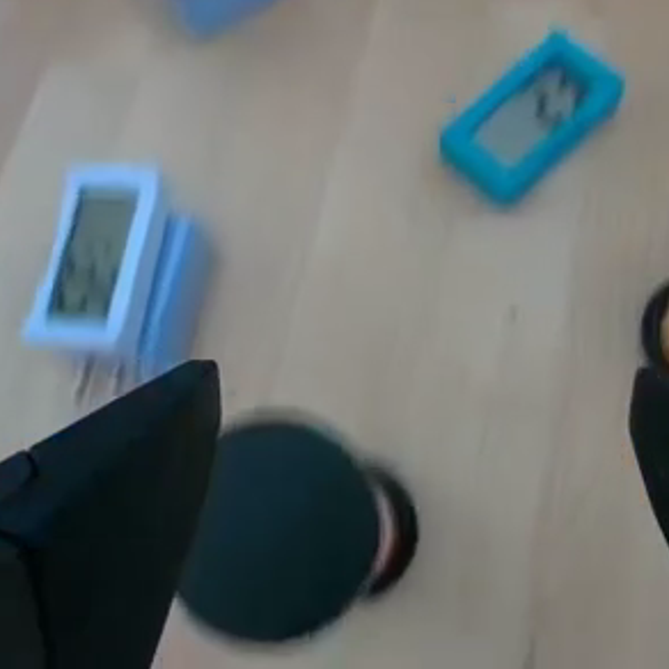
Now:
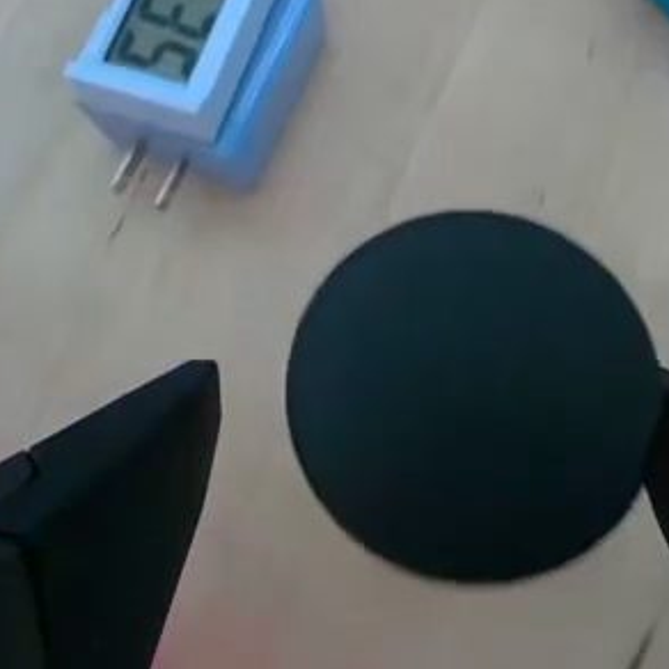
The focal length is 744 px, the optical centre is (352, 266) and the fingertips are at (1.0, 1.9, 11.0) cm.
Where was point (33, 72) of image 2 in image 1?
[2, 322]
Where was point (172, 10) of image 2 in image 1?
[89, 267]
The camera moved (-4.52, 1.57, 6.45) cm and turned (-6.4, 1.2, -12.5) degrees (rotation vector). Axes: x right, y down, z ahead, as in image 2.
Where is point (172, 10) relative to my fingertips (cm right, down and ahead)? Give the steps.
Same point in image 1: (89, 267)
Lens distortion: small
With the camera's turn undone = (89, 267) rotated by (6.4, -1.2, 12.5) degrees = (84, 124)
Shift in y = 124 - 10 = 114 px
Pixels from centre = 124 - 266 = -142 px
Depth = (focal length × move down - pixels from centre × move ahead) / shift = (744 × 1.57 - (-142) × 6.45) / 114 = (1168.08 - (-915.9)) / 114 = 2083.98 / 114 = 18.3 cm
Right of the camera = (x - centre x) × depth / focal length = (172 - 352) × 18.3 / 744 = -4.4 cm
Down from the camera = (y - centre y) × depth / focal length = (10 - 266) × 18.3 / 744 = -6.3 cm
Offset = (right, down, depth) - fingertips = (-4.4, -6.3, 18.3) - (1.0, 1.9, 11.0) = (-5.4, -8.2, 7.3) cm
Between the fingers? no
